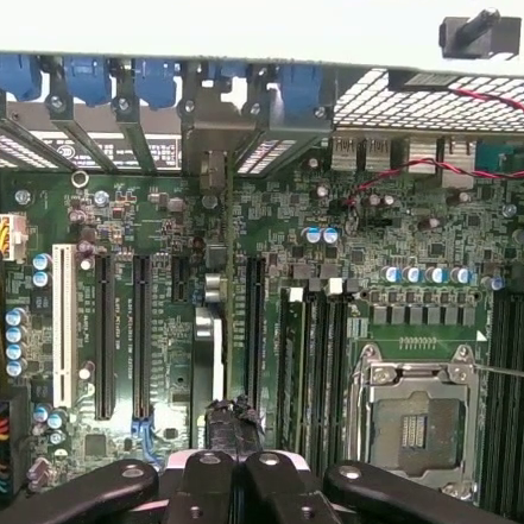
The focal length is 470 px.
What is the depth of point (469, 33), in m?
0.105
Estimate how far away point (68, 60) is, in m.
0.127
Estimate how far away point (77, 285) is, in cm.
25.3
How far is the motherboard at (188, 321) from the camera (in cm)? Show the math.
Real size ≈ 27.3 cm
Endpoints: (8, 320), (496, 323)
Size in the image = √((496 − 8)² + (323 − 320)²) = 488 px
Depth = focal length × real size ÷ size in the image = 470 × 27.3 ÷ 488 = 26.3 cm
